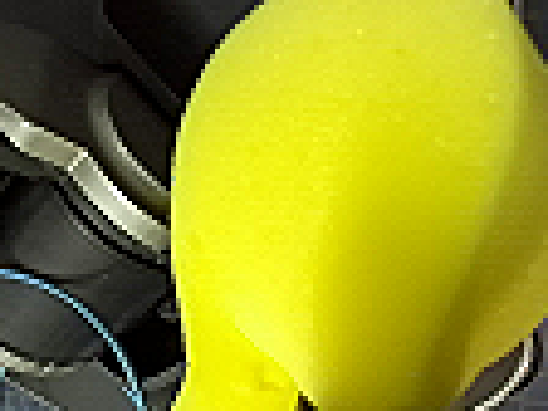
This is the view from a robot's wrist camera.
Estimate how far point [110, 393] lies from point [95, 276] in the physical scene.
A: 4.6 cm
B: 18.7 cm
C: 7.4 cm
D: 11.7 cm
B
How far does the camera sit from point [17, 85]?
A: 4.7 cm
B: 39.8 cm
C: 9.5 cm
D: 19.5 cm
D
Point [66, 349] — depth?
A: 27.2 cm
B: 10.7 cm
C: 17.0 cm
A
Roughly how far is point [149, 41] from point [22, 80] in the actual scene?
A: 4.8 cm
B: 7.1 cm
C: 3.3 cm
B
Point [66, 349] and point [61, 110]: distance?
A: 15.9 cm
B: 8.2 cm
A
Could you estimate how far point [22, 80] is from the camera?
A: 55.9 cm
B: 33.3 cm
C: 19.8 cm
C
